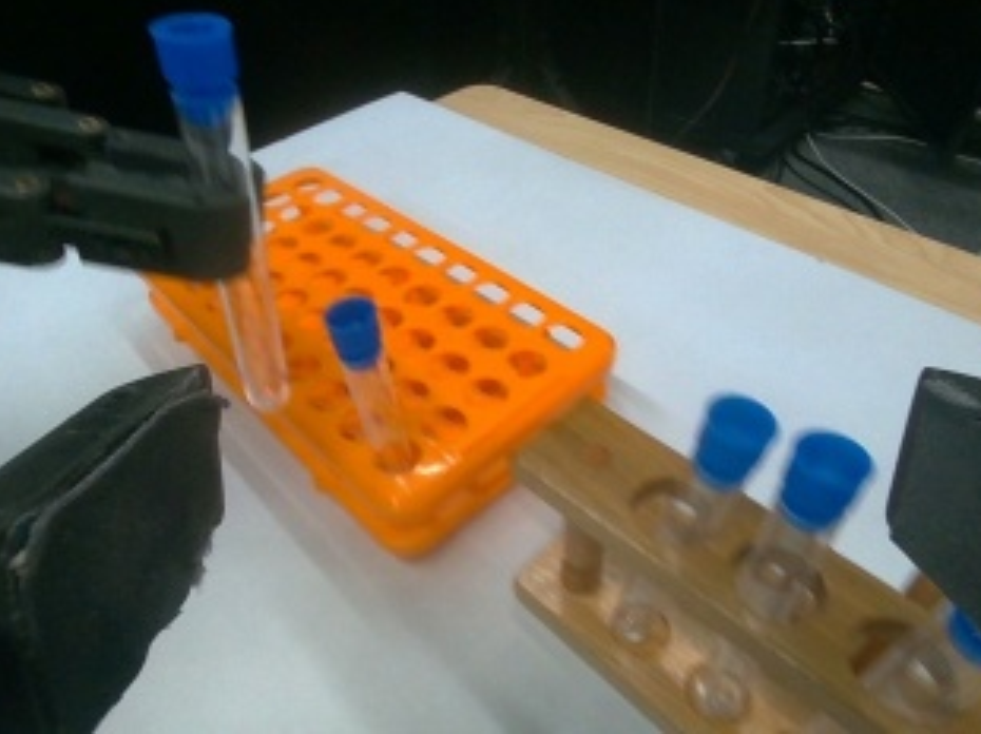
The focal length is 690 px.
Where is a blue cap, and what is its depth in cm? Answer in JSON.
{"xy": [738, 431], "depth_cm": 15.2}
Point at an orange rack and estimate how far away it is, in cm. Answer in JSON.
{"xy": [501, 359], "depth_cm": 28.6}
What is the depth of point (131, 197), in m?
0.157
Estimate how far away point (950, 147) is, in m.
1.432
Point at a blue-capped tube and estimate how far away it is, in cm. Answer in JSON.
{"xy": [191, 33], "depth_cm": 14.4}
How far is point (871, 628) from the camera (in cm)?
15.6
